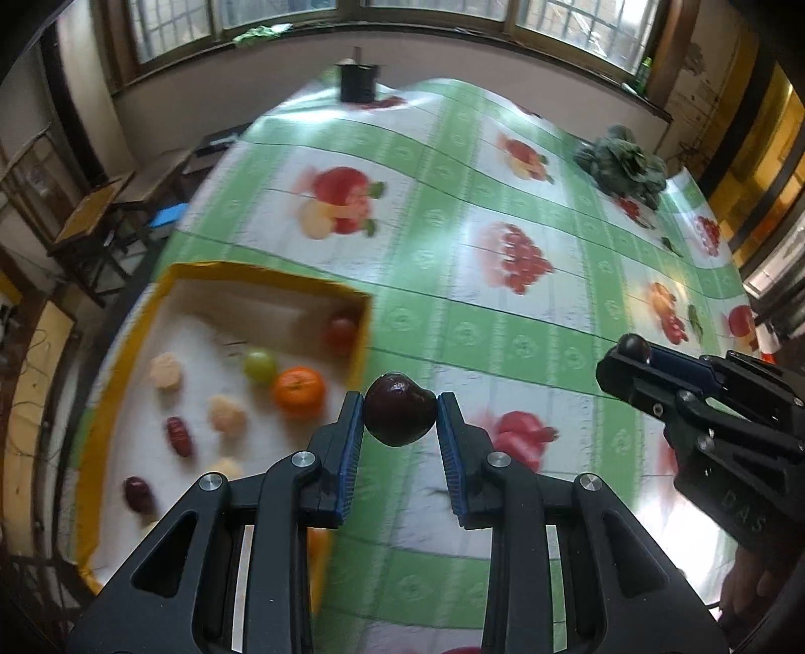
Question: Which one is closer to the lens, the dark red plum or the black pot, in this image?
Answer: Looking at the dark red plum and the black pot, the camera sits closer to the dark red plum.

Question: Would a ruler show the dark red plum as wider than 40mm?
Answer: nope

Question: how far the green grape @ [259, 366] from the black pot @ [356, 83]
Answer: A string stretched from the green grape to the black pot would measure 380mm.

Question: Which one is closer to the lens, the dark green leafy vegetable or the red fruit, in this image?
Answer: Of the red fruit and the dark green leafy vegetable, the one nearer the lens is the red fruit.

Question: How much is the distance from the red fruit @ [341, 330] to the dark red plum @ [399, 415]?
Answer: A straight line from the red fruit to the dark red plum would be 107mm long.

